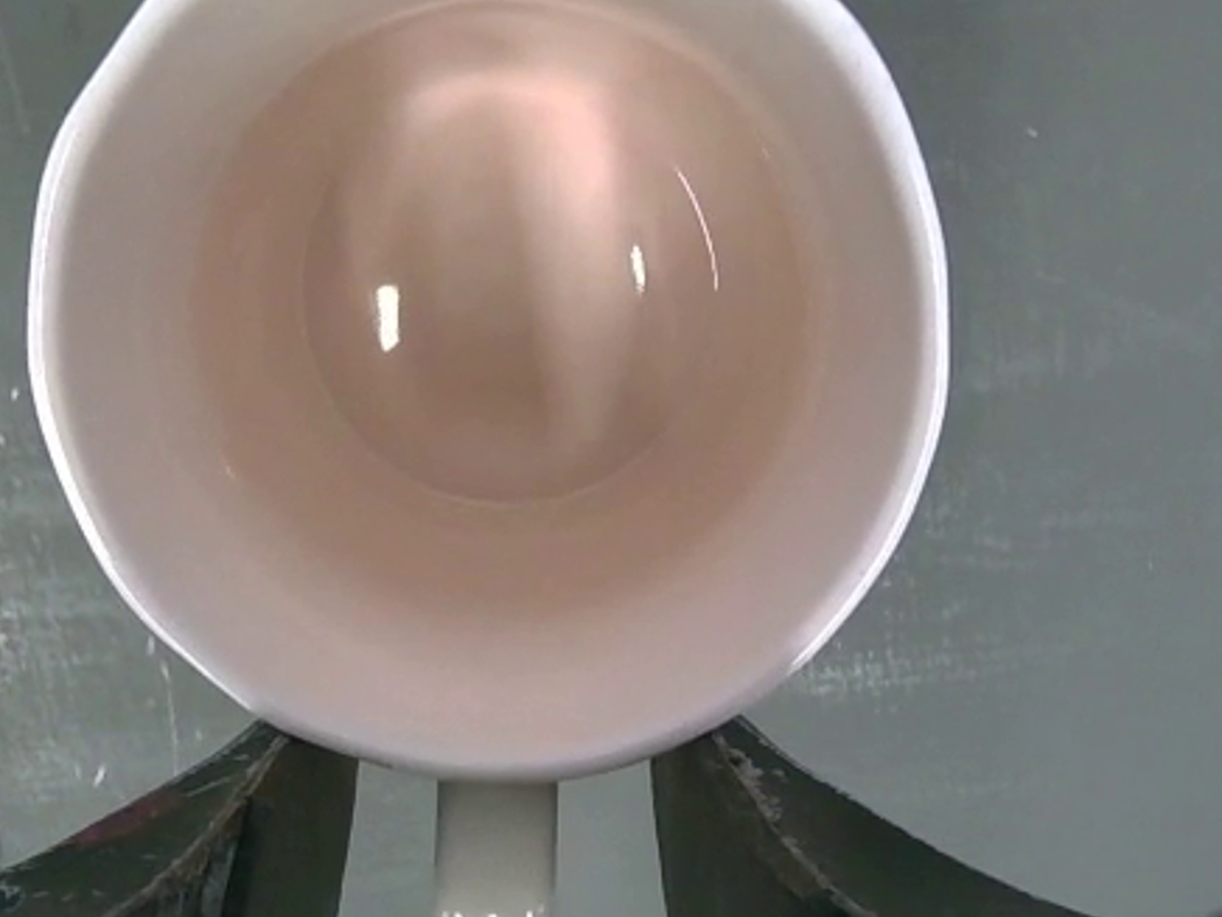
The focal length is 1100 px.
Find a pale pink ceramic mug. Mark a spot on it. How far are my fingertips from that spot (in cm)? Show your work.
Where the fingertips would meet: pixel (504, 689), depth ≈ 14.9 cm
Pale pink ceramic mug: pixel (536, 654), depth ≈ 12.6 cm
Forward = object depth − fingertip depth = 12.6 − 14.9 = -2.3 cm
Right of the fingertips ≈ 0.4 cm
Down from the fingertips ≈ -0.7 cm
Total distance = √(forward² + right² + down²) = √((-2.3)² + 0.4² + (-0.7)²) = 2.4 cm
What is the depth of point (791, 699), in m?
0.209
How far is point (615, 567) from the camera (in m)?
0.144
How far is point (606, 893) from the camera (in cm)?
22.0
